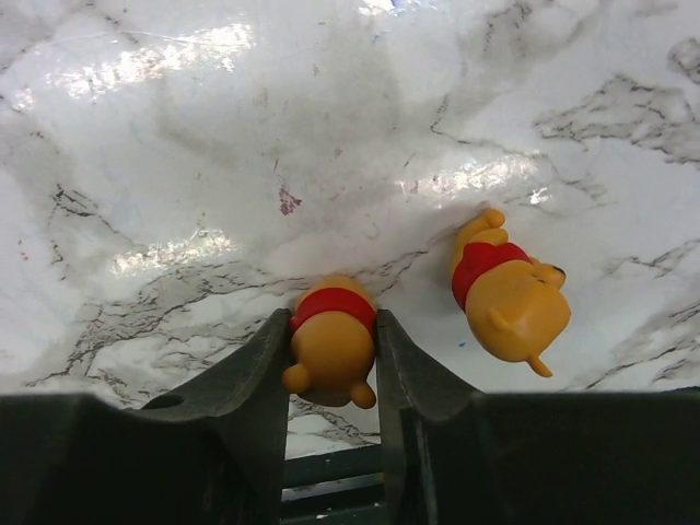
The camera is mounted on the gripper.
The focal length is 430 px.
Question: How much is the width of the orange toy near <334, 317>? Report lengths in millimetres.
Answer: 22 millimetres.

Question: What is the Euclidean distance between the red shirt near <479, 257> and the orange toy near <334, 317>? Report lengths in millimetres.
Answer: 45 millimetres.

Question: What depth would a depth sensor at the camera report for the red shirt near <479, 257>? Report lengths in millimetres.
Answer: 122 millimetres.

